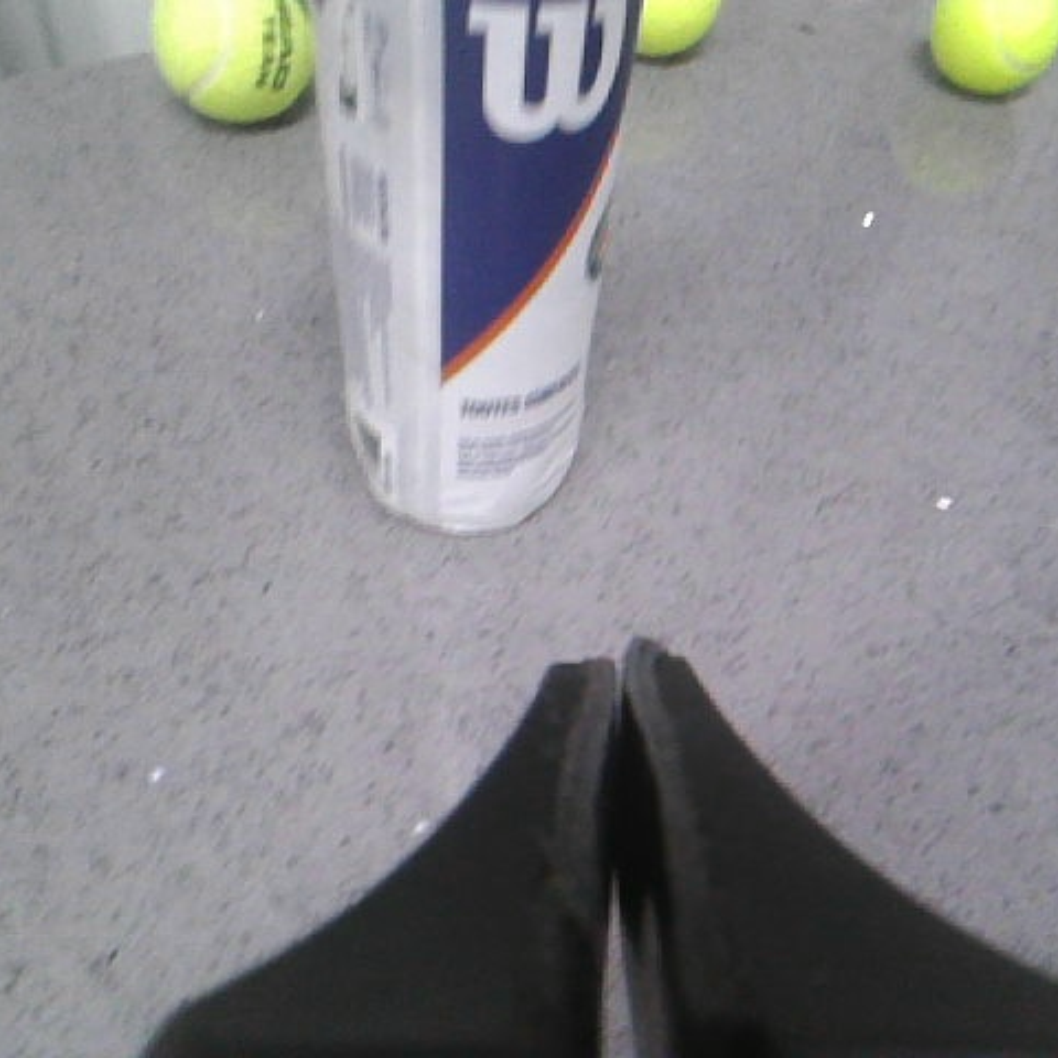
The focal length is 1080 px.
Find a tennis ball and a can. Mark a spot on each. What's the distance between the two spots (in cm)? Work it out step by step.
Tennis ball: at (995, 45), depth ≈ 54.6 cm
Can: at (470, 111), depth ≈ 22.2 cm
Gap in the image plane ≈ 26.2 cm
Depth gap = 54.6 - 22.2 = 32.4 cm
Distance = √(gap in the image plane² + depth gap²) = √(26.2² + 32.4²) = 41.7 cm
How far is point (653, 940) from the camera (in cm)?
8.6
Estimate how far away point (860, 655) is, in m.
0.338
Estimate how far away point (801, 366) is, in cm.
42.3
